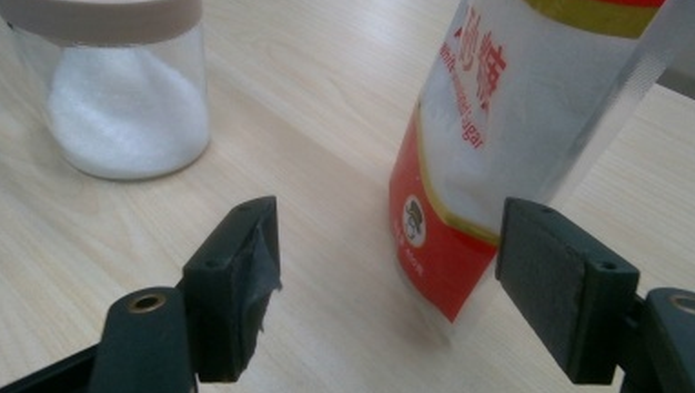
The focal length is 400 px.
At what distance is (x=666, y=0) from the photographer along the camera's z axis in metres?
0.076

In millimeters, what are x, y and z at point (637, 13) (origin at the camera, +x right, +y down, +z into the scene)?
(59, -37, 80)

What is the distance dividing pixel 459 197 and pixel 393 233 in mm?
63

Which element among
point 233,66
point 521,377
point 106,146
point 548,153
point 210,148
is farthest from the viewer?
point 233,66

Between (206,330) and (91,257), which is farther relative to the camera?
(91,257)

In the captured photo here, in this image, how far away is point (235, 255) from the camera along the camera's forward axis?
7.2cm

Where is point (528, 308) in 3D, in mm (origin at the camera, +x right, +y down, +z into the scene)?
(40, 25, 87)

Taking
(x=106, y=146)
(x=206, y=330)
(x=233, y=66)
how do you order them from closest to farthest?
1. (x=206, y=330)
2. (x=106, y=146)
3. (x=233, y=66)

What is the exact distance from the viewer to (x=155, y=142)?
0.196m

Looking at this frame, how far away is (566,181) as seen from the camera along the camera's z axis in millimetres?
100

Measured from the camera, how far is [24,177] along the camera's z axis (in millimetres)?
198

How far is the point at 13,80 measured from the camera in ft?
0.822

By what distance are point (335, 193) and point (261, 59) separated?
0.161 meters

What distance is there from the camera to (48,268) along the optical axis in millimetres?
166

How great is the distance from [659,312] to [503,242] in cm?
3.9

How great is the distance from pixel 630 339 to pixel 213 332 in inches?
2.83

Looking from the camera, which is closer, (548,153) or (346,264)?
(548,153)

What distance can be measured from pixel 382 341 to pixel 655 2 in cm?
14.2

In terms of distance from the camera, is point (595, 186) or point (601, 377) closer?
point (601, 377)

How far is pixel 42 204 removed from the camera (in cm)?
18.8

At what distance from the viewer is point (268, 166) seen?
0.232 metres

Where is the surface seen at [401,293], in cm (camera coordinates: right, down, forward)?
(2.5, 4.6, 18.5)

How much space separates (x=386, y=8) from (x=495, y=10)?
37.9 centimetres
